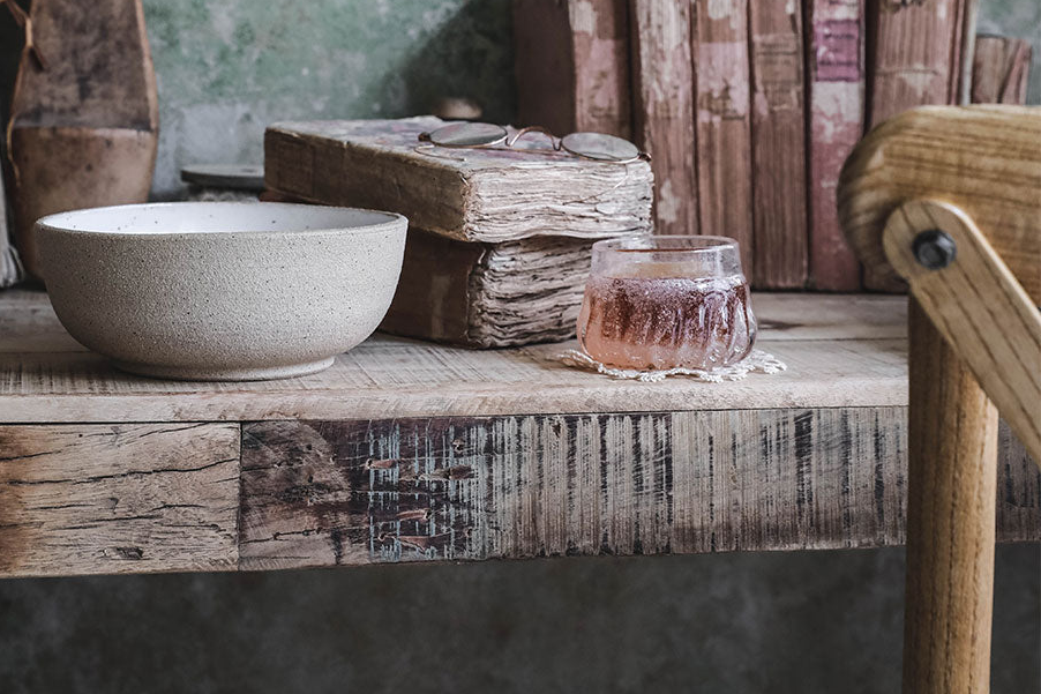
A string stretched from the lace coaster located at (x=713, y=375) to the point at (x=410, y=435) would measure 15.9 cm.
Along the camera's viewing axis, the ceramic speckled bowl is 95.6 cm out.
With the lace coaster located at (x=713, y=375) set to zero depth, the row of worn books located at (x=755, y=80) sits at 24.5 cm.
